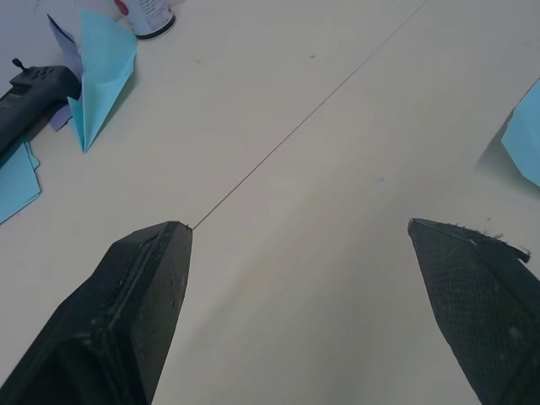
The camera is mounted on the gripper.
dist the spot at [273, 259] to the spot at [51, 118] (millimeters) ... 329
distance camera to the spot at [51, 118] (millimeters) ... 383
the spot at [288, 242] depth estimate (millimeters) ... 238
the spot at [391, 37] observed depth (millimeters) ... 332
the spot at [273, 259] camera depth (millimeters) ... 233
the spot at [398, 179] observed depth (millimeters) ... 247
